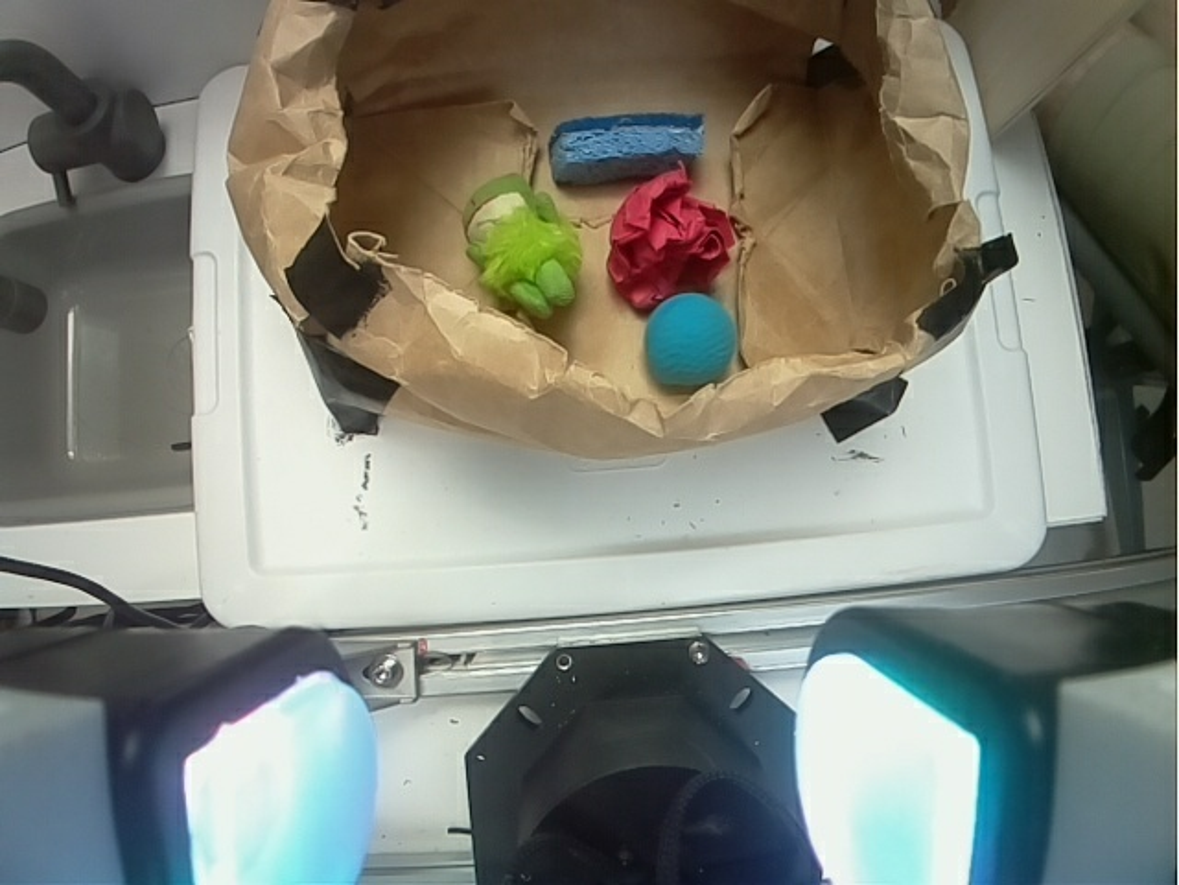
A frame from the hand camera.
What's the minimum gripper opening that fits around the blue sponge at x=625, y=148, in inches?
Around 1.1 inches across.
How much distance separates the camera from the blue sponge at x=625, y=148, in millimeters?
Somewhere near 272 millimeters.
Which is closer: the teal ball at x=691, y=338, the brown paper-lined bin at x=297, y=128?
The brown paper-lined bin, it seems.
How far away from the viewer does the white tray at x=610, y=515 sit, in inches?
It's 11.4 inches away.
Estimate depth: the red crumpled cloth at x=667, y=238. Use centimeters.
25.5 centimeters from the camera.
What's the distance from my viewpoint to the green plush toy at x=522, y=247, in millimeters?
252 millimeters from the camera.
